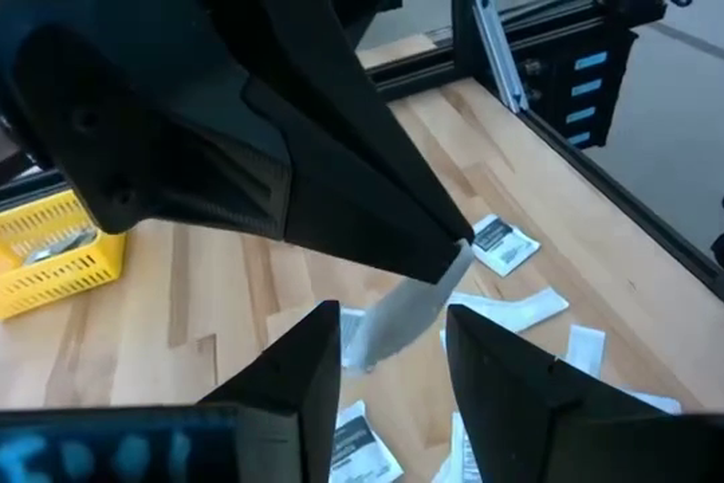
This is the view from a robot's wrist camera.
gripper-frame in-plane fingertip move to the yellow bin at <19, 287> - 32.2cm to the left, 11.6cm down
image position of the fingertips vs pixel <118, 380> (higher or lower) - higher
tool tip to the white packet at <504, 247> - 28.0cm
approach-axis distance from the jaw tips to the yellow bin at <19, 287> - 25.9cm
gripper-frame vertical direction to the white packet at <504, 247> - down
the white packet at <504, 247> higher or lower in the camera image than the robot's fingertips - higher
